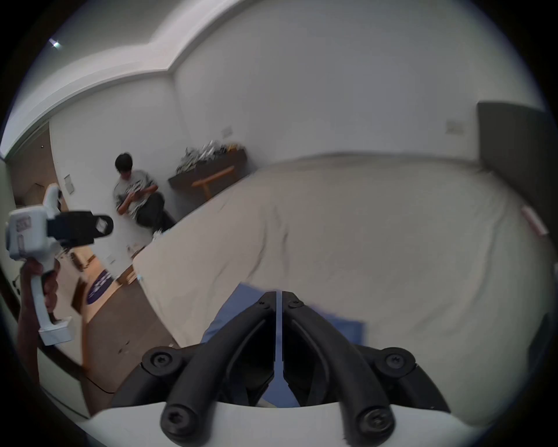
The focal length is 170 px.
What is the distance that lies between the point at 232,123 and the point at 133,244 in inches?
68.08

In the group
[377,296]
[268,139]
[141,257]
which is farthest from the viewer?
[268,139]

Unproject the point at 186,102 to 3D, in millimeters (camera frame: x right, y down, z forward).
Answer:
(-1269, -1668, 1621)

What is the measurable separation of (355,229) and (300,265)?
7.53 inches

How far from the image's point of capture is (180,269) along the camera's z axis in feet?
1.583

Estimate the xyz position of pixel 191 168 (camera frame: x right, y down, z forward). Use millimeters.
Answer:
(-853, -531, 1401)

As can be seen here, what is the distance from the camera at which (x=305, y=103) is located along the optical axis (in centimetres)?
111.4

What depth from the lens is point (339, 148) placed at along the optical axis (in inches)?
47.80

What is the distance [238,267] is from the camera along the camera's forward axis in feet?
1.390

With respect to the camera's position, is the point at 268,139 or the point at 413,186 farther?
the point at 268,139

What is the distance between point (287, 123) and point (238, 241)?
1238 mm

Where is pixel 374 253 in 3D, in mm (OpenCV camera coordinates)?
(219, 69, 336)

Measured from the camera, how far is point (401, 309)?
20.8cm

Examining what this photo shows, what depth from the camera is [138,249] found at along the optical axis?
52.50 inches

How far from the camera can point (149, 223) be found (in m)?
1.226

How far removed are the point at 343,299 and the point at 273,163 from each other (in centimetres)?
146.1

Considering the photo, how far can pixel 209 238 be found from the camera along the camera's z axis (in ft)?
1.989

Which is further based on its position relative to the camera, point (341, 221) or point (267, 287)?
point (341, 221)

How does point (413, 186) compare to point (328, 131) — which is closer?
point (413, 186)

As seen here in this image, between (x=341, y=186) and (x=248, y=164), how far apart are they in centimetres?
136.5

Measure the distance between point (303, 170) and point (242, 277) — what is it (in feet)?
2.835

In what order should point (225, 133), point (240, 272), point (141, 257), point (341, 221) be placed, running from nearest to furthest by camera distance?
point (240, 272) < point (341, 221) < point (141, 257) < point (225, 133)

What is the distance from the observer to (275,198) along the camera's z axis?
759 mm
